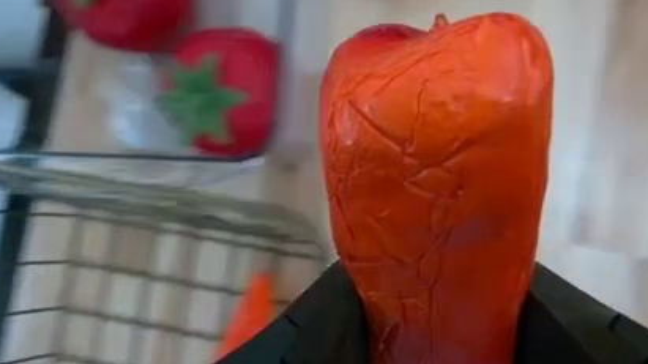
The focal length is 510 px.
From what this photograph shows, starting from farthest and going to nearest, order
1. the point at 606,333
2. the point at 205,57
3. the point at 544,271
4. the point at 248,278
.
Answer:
1. the point at 248,278
2. the point at 205,57
3. the point at 544,271
4. the point at 606,333

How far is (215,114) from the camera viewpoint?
0.24m

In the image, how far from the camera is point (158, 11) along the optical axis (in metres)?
0.27

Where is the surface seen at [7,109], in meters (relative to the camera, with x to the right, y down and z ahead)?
(-0.199, -0.046, 0.349)

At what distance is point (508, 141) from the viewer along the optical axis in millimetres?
67

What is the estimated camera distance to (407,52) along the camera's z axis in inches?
2.76

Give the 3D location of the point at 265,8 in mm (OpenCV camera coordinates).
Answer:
(-34, -104, 314)

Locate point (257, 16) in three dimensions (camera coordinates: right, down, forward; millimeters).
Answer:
(-39, -99, 315)

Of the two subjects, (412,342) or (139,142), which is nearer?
(412,342)

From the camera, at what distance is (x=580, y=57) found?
0.27 metres

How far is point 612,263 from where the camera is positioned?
255 mm

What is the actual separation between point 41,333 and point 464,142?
337 mm

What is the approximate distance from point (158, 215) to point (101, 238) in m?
0.04

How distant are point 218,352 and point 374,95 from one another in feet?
0.87

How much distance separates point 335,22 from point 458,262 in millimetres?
251

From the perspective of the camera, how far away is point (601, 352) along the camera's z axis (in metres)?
0.06

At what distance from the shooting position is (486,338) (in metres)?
0.08

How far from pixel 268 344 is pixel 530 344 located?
4.3cm

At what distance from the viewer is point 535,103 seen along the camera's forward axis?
0.216 feet

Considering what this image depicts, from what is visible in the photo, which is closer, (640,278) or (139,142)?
(640,278)

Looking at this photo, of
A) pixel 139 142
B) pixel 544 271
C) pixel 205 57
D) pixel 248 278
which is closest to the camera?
pixel 544 271

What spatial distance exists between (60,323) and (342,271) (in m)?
0.29

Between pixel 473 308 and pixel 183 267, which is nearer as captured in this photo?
pixel 473 308
